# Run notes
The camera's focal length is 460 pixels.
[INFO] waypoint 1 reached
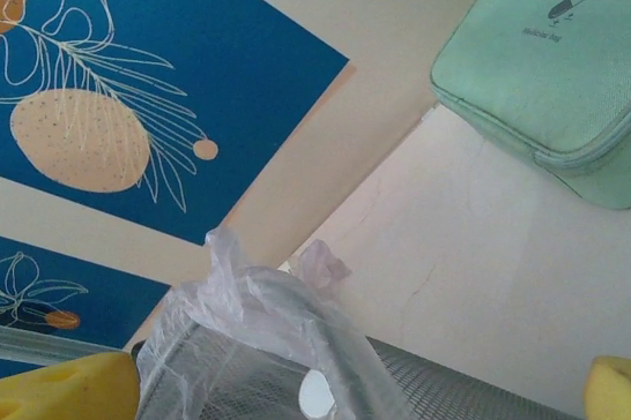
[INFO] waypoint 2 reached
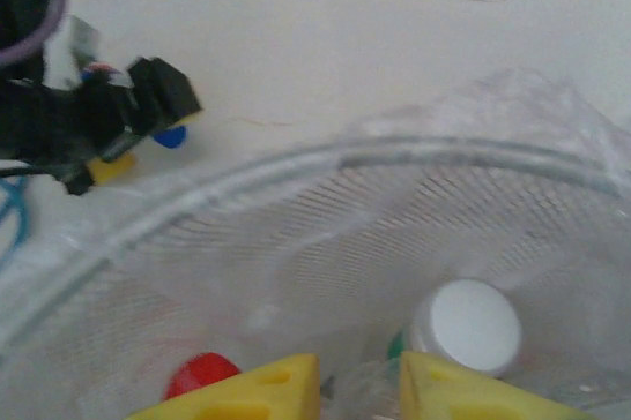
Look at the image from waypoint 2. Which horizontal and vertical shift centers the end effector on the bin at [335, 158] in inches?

left: 0.3 inches / up: 1.3 inches

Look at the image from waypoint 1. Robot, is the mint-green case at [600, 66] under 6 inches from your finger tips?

nope

